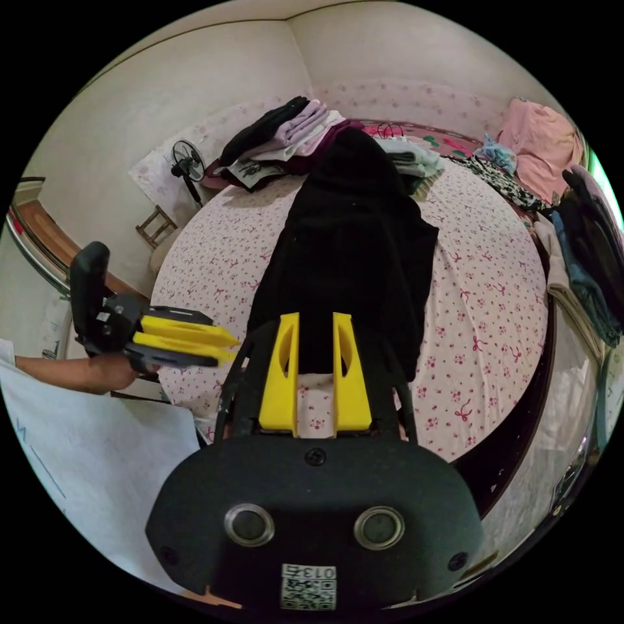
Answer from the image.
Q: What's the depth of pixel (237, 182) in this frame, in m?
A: Roughly 0.599 m.
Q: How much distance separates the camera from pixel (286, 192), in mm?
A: 530 mm from the camera.
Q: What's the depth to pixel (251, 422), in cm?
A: Around 5.8 cm.
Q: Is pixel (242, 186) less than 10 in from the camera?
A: No
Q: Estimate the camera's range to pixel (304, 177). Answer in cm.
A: Roughly 55.4 cm.
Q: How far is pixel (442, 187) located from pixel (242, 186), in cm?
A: About 72.4 cm.
